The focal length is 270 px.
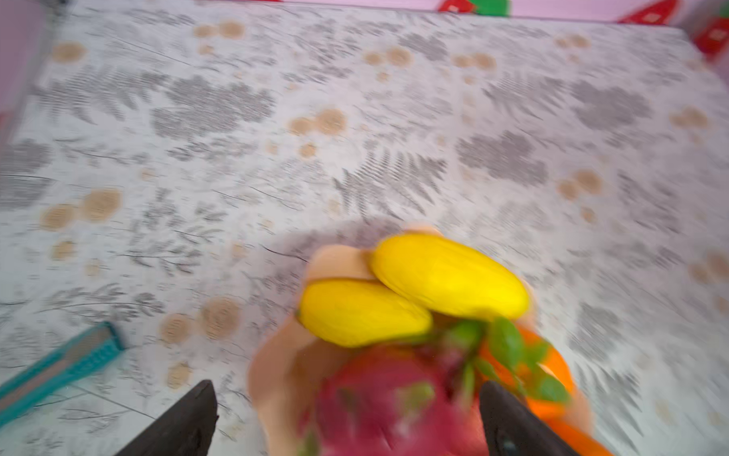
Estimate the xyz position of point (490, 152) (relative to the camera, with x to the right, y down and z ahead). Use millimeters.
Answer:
(166, -92, 372)

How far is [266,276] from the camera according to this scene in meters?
0.268

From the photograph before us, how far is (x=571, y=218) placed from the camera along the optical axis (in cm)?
34.8

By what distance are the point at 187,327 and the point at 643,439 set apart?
444 mm

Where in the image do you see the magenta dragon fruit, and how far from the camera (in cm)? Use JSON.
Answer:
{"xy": [375, 405], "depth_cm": 16.0}

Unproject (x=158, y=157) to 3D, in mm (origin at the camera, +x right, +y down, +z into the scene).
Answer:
(-238, -75, 300)

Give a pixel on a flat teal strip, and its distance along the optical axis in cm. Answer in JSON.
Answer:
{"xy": [46, 376], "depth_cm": 20.1}

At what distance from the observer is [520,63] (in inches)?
17.80

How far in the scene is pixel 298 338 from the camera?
21.2 centimetres

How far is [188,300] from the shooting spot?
0.249 m

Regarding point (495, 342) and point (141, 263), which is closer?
point (495, 342)

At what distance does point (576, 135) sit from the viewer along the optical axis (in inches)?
15.99

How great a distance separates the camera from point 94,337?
216mm

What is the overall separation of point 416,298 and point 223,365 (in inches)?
7.12

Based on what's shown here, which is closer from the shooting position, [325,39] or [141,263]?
[141,263]

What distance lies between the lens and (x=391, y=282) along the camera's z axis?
217 mm

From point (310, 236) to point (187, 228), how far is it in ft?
0.421

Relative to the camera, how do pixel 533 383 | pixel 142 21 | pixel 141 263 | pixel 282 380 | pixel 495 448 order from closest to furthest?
pixel 495 448
pixel 533 383
pixel 282 380
pixel 141 263
pixel 142 21

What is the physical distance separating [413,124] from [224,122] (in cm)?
24.3
